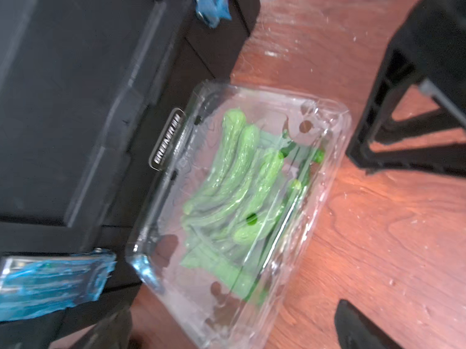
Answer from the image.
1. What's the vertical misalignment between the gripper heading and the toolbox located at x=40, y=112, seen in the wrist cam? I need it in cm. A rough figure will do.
7 cm up
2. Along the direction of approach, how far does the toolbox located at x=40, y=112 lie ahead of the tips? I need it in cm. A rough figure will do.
6 cm
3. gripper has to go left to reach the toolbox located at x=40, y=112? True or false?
True
